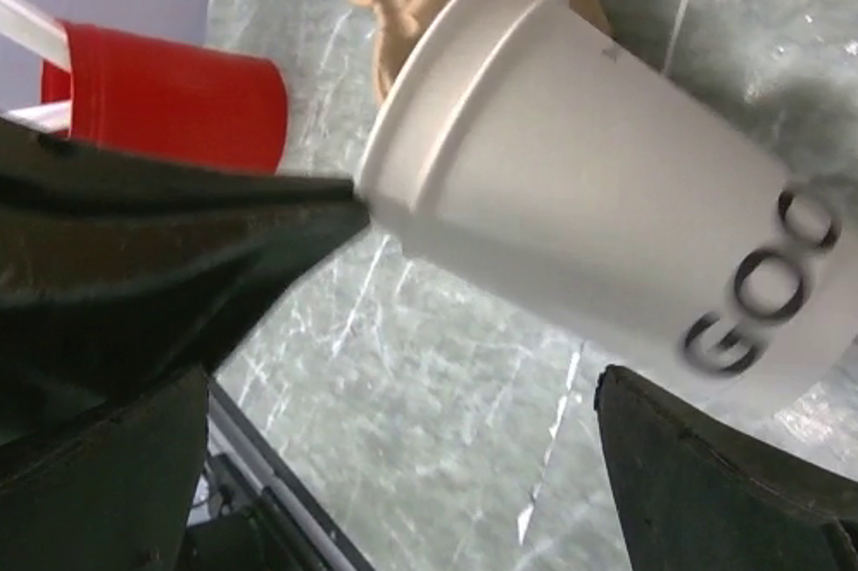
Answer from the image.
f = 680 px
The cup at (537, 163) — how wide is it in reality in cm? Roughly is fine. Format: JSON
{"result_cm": 7}
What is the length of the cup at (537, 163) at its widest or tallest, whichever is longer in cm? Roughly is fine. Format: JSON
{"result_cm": 13}
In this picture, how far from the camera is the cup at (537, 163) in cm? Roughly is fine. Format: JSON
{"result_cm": 16}
